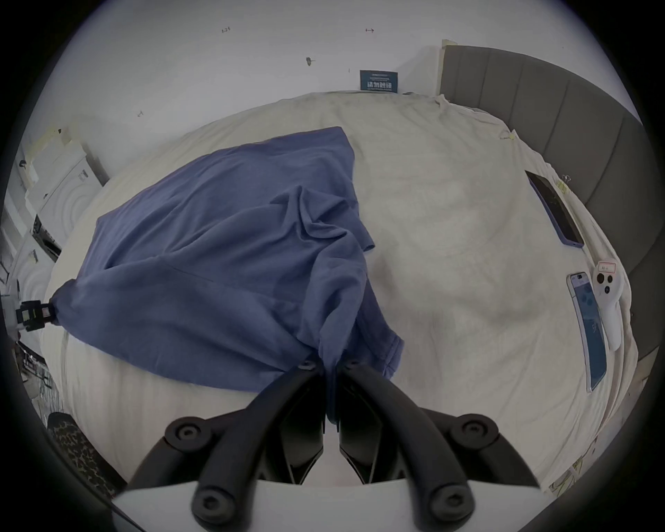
Prompt: Tell me if point 490,355 is nearer to the camera than 200 mm.
Response: Yes

Prompt: Between point 257,316 and point 305,369, which is further from where the shot was taken?
Response: Point 257,316

Prompt: how far away is point 285,298 from the camera in this shot
Roughly is fine.
Response: 149 mm

Prompt: In three-dimensional space, how far apart are point 285,298 and point 248,342? Roughly is fine.
Response: 45 mm

Prompt: Of the two, point 327,218 and point 461,353, which is closest to the camera?
Response: Point 461,353

Prompt: How far away does point 248,342 sit from the point where this was shot? Roughly is fine.
Response: 133 mm

Prompt: Based on this photo, what's the distance between point 327,218 and point 257,316? Roughly is fine.
Response: 103 mm

Prompt: Quick check: how far is point 461,353 from point 490,355? Roughly is fine.
Response: 28 mm

